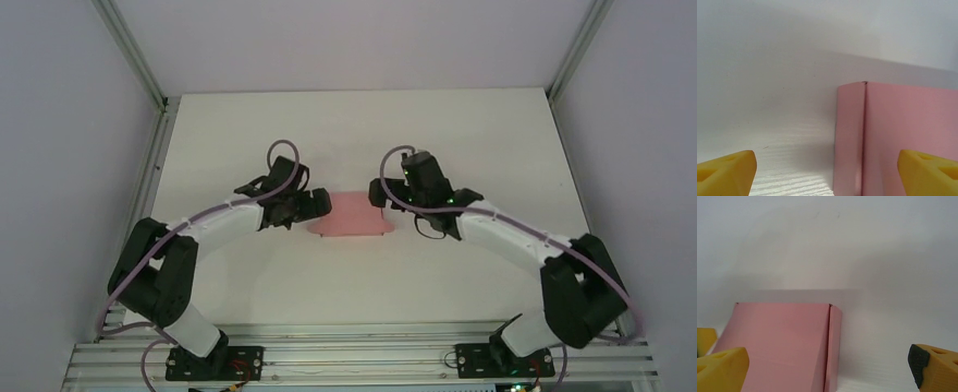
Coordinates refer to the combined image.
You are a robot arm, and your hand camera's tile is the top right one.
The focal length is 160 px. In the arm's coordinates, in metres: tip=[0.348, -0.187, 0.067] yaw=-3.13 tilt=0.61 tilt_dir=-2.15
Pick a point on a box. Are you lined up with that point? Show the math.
Box: pixel (909, 134)
Going straight down, the gripper lands at: (808, 139)
Gap right in the picture ≈ 0.059 m
Gap up in the picture ≈ 0.009 m
Picture right, in the arm's axes = (cos(yaw), sin(yaw)) = (cos(-3.13), sin(-3.13)) = (-1.000, -0.012)
Picture up, in the arm's axes = (-sin(yaw), cos(yaw)) = (0.012, -1.000)
Move = gap right × picture right + gap up × picture up = 0.059 × (-1.000, -0.012) + 0.009 × (0.012, -1.000) = (-0.059, -0.010) m
New position = tip + move = (0.348, -0.187) + (-0.059, -0.010) = (0.289, -0.197) m
Distance to move = √((-0.059)² + (-0.010)²) = 0.060 m
Lined up (within 0.02 m)? 0.060 ≥ 0.02, so no
